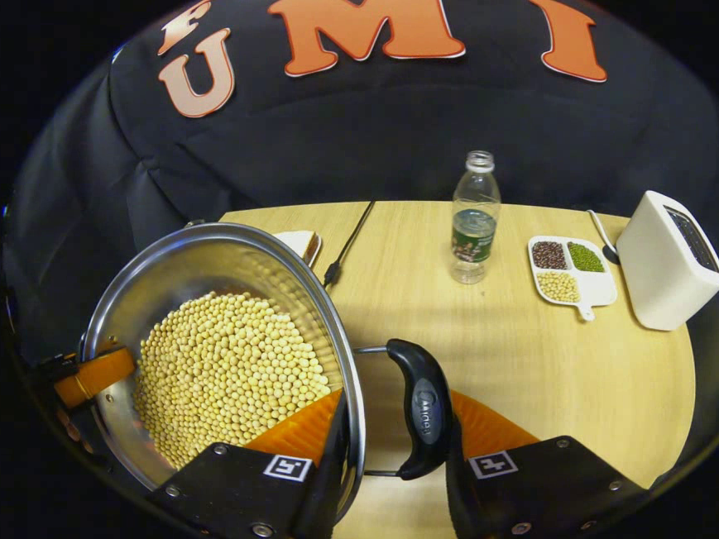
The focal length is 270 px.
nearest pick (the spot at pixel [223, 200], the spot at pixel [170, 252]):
spot at pixel [170, 252]
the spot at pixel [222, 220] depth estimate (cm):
72.0
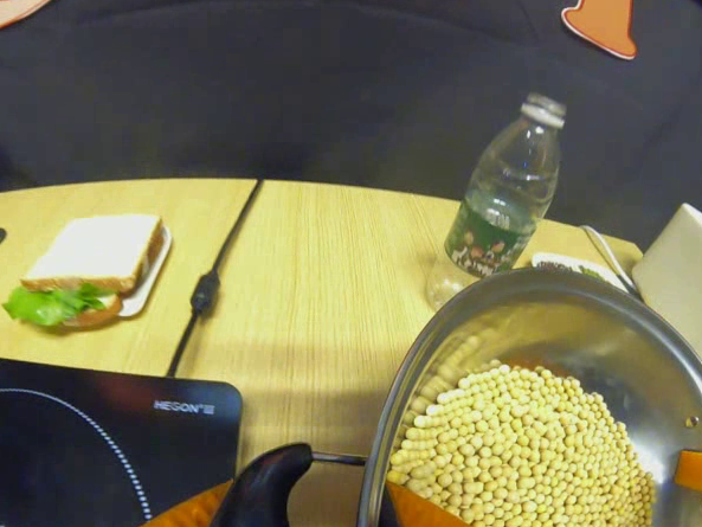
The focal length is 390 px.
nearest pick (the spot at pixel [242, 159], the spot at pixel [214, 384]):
spot at pixel [214, 384]
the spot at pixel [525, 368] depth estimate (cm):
20.8
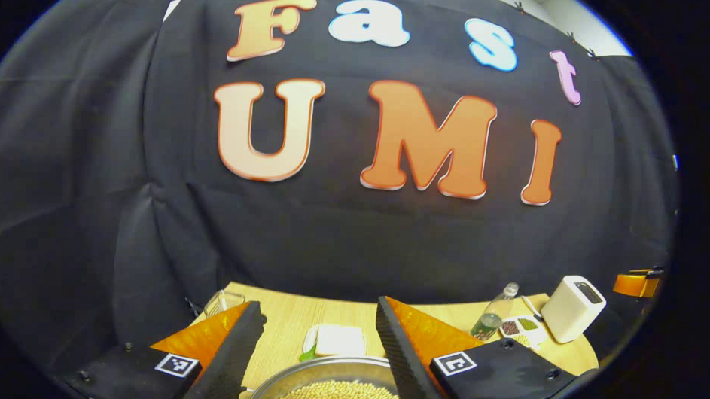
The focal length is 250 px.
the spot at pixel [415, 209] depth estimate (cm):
59.3
